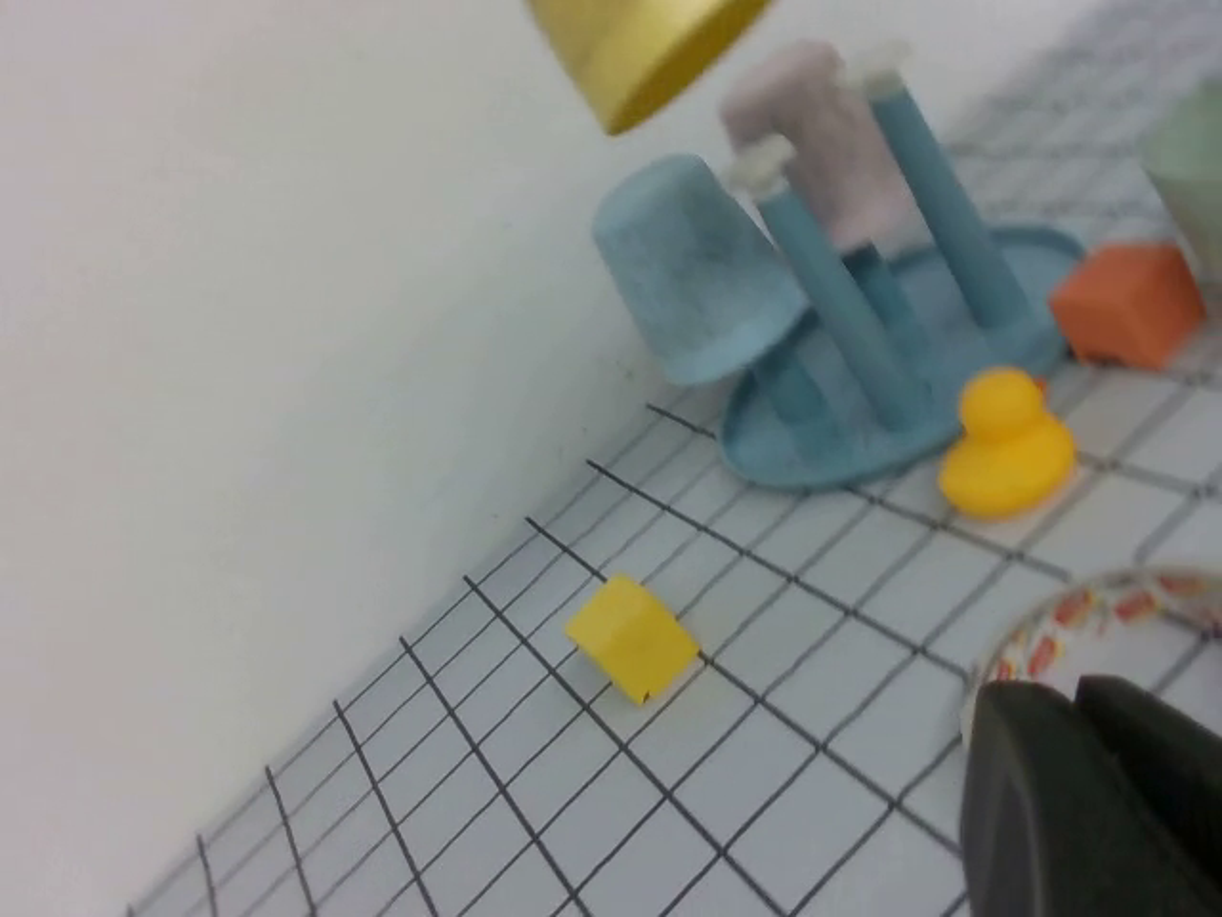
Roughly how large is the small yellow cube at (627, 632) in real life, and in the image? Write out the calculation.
Actual size ≈ 4.7 cm
Edge pixels: (592, 597), (673, 678)
Apparent size = √((673 − 592)² + (678 − 597)²) = 115 px
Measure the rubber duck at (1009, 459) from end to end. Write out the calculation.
Actual size ≈ 5.2 cm
Edge pixels: (993, 518), (1031, 379)
Apparent size = √((1031 − 993)² + (518 − 379)²) = 144 px
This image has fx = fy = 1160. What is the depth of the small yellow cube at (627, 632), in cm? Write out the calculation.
Distance = focal length × actual size / apparent size = 1160 × 4.7 / 115 = 47.4 cm
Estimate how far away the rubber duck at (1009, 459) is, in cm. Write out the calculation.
Distance = focal length × actual size / apparent size = 1160 × 5.2 / 144 = 41.9 cm
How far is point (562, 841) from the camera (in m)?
0.442
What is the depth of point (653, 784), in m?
0.435
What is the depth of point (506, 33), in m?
0.610
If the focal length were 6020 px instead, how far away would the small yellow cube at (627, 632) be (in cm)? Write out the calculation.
Distance = focal length × actual size / apparent size = 6020 × 4.7 / 115 = 246.0 cm
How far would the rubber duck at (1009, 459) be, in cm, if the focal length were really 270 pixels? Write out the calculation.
Distance = focal length × actual size / apparent size = 270 × 5.2 / 144 = 9.8 cm
